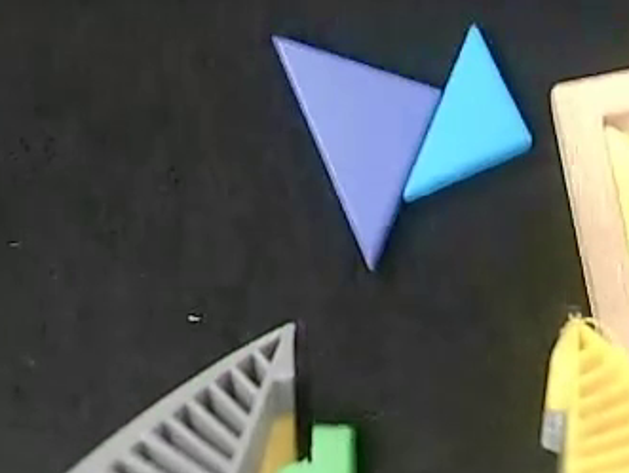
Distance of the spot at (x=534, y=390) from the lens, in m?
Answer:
Looks like 0.205 m.
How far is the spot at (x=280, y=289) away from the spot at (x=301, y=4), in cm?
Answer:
Just about 7.7 cm.
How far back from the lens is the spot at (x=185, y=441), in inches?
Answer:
It's roughly 4.1 in from the lens.
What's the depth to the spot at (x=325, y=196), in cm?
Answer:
Close to 22.2 cm.
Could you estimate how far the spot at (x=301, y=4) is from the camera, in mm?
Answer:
Depth: 231 mm.
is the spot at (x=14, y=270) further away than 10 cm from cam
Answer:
Yes
